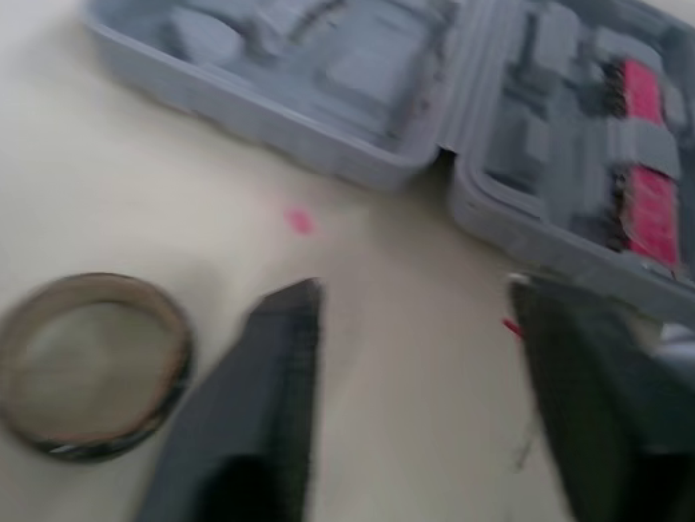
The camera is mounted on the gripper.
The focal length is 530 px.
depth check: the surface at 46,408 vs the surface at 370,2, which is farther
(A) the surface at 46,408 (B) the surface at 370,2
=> (B)
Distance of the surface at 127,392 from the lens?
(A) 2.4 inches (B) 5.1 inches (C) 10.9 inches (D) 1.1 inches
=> (B)
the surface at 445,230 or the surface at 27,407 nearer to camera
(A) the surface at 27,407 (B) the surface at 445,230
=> (A)
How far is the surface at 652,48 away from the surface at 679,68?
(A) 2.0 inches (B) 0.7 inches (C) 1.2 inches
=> (B)
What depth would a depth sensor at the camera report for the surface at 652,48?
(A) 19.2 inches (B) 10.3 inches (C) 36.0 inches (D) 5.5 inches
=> (B)
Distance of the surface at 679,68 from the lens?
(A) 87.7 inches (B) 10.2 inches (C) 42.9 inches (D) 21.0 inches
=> (B)
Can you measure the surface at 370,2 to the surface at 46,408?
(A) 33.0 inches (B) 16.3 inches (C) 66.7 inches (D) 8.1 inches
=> (D)
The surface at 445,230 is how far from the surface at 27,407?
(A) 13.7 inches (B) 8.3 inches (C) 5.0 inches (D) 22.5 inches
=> (C)
